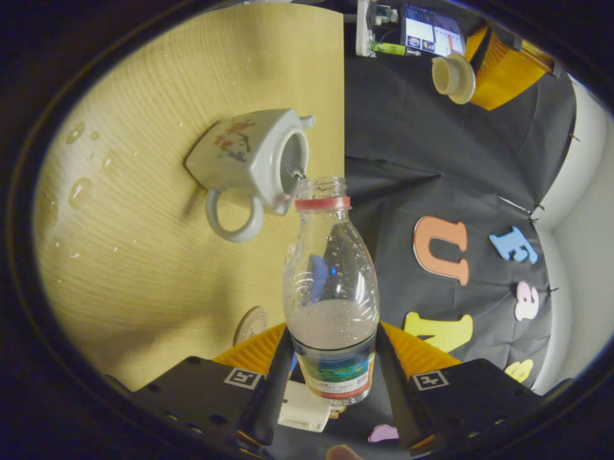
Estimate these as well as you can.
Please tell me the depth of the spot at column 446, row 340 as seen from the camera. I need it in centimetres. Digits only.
51.2
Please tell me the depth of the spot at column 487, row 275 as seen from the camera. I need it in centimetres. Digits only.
65.6
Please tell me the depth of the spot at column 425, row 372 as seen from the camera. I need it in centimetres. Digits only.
6.0
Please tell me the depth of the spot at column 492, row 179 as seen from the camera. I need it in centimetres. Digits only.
82.0
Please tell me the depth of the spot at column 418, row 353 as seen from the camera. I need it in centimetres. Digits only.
7.8
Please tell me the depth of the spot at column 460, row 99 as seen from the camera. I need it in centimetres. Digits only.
18.0
